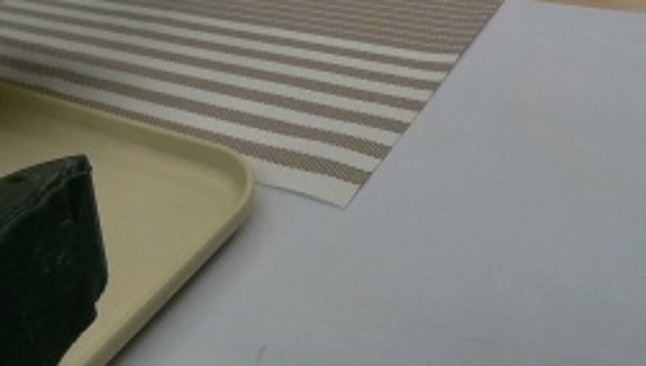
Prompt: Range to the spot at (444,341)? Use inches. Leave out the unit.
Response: 6.9

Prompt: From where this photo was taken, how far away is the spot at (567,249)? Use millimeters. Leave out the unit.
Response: 201

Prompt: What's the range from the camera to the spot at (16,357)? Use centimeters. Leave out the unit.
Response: 6.7

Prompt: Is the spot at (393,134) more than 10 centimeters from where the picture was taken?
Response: Yes.

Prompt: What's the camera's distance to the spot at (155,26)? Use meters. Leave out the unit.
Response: 0.397

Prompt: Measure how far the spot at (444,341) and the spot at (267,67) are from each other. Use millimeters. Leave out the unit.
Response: 213

